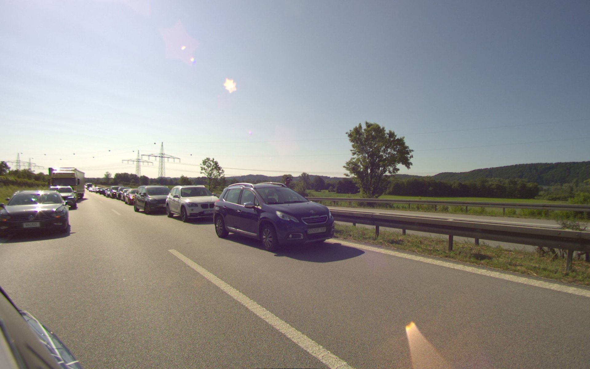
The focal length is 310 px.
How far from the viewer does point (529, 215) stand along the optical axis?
18.3 meters

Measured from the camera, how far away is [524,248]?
744 centimetres

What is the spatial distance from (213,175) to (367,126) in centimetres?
5048

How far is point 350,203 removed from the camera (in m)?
31.4

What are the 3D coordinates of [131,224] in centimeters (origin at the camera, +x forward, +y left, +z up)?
(1304, 676, -170)

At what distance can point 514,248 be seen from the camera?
7382mm

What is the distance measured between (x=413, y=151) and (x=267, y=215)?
2572 centimetres

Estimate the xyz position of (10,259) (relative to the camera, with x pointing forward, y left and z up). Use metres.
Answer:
(6.61, 6.04, -1.58)

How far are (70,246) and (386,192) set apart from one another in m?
27.2

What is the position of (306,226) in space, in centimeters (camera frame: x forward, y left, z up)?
(666, -35, -91)

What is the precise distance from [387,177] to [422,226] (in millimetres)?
24926

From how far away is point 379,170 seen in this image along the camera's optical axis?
3049 centimetres

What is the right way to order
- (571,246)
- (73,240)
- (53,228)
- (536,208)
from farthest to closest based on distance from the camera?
(536,208)
(53,228)
(73,240)
(571,246)

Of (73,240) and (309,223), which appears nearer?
(309,223)

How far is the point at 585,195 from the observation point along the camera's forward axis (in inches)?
659

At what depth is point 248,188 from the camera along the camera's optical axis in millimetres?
8143

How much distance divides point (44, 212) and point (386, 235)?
34.7ft

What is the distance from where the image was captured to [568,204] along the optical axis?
48.5 feet

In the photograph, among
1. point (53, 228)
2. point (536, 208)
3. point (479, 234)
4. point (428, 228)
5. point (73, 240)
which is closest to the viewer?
point (479, 234)

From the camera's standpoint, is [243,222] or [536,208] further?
[536,208]

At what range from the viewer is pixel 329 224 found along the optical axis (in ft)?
23.0

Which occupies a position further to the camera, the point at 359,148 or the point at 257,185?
the point at 359,148

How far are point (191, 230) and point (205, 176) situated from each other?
62974mm
